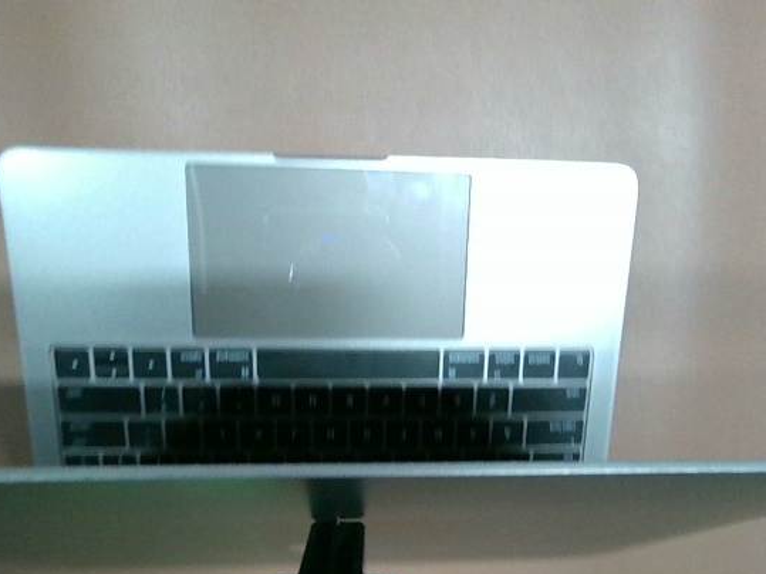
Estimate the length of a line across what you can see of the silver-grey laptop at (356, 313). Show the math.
Physical span: about 30.2 cm
Edges: (15, 306), (621, 320)
Apparent span = sqrt((621 - 15)^2 + (320 - 306)^2) = 606 px
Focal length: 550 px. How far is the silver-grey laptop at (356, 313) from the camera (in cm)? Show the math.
Distance from the camera = focal length * physical span / apparent span = 550 * 30.2 / 606 = 27.4 cm
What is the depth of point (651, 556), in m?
0.321
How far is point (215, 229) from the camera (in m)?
0.262
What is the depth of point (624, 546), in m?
0.319
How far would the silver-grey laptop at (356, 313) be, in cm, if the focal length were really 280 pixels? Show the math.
Distance from the camera = focal length * physical span / apparent span = 280 * 30.2 / 606 = 14.0 cm
